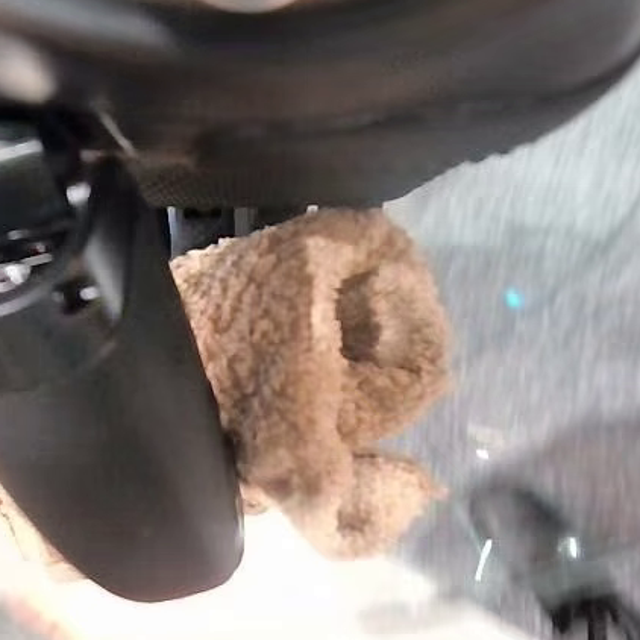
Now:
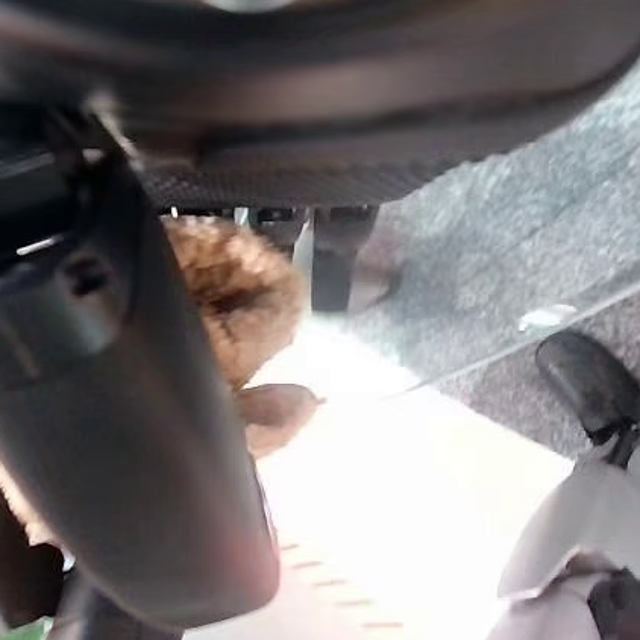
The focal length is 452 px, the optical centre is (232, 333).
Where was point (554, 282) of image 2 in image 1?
[487, 418]
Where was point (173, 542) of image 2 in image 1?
moved
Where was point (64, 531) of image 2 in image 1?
on the gripper
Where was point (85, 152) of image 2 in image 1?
on the gripper
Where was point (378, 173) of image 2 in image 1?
on the gripper
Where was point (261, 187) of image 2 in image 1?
on the gripper
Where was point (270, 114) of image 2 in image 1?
on the gripper
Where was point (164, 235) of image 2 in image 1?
on the gripper
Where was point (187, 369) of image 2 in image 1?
on the gripper
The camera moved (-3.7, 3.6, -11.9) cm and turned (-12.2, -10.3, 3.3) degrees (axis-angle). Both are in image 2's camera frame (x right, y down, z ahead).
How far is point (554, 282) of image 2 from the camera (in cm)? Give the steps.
In image 1: (487, 418)
Lens distortion: small
With the camera's turn undone = (487, 418) rotated by (12.2, 10.3, -3.3) degrees = (605, 306)
Shift in x = 605 − 554 = 51 px
Pixels from centre = 605 − 232 = 373 px
Depth = (focal length × move right − pixels from centre × move ahead) ÷ shift = (452 × (-3.7) − 373 × (-11.9)) ÷ 51 = (-1672.4 − (-4438.7)) ÷ 51 = 2766.3 ÷ 51 = 54.2 cm
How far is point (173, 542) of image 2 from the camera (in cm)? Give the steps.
In image 1: it moved, so can't triangulate
Depth ≈ 8.1 cm
